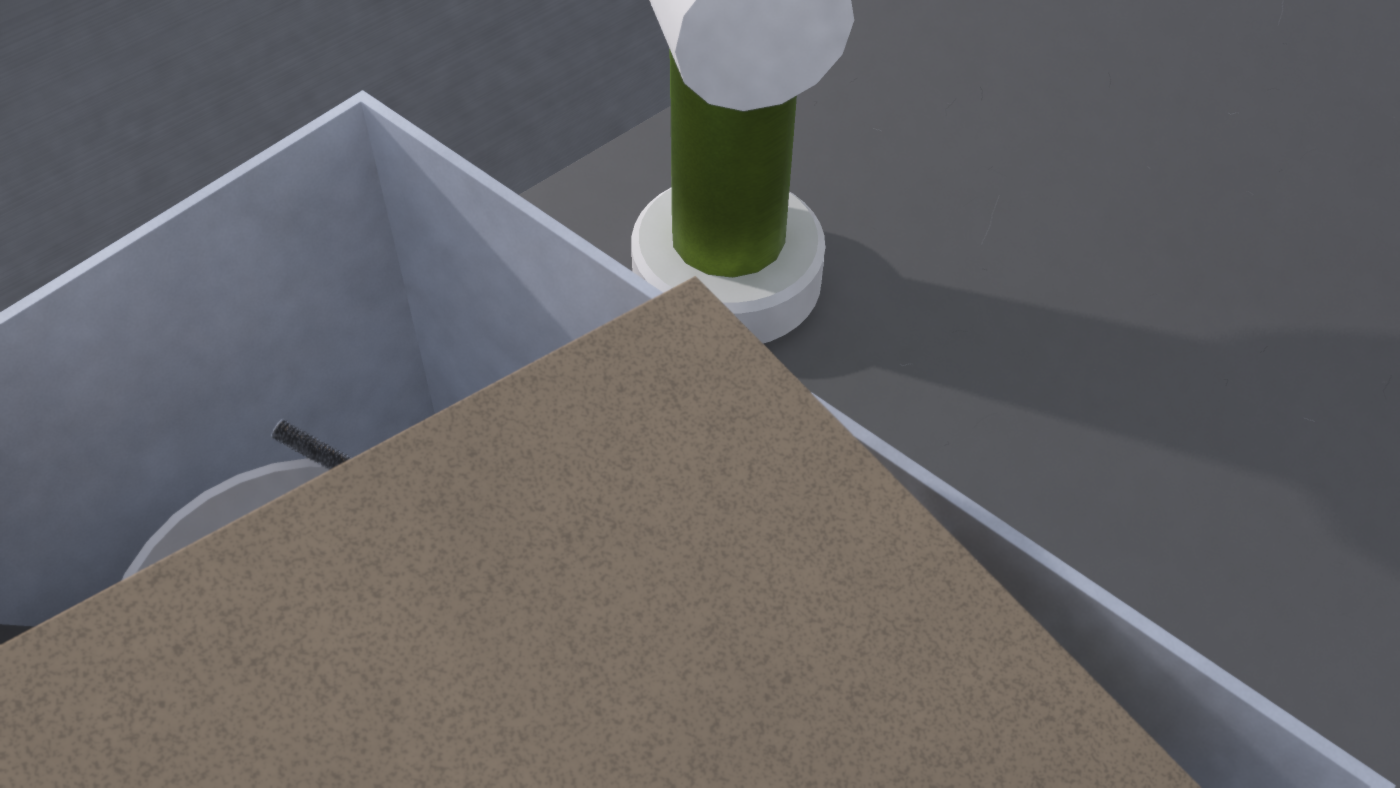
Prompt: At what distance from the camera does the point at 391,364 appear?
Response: 60.4cm

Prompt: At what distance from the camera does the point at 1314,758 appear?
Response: 35.2cm

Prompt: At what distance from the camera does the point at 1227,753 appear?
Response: 37.7cm

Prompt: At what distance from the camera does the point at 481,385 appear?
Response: 58.9cm

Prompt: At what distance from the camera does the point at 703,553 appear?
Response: 34.1cm

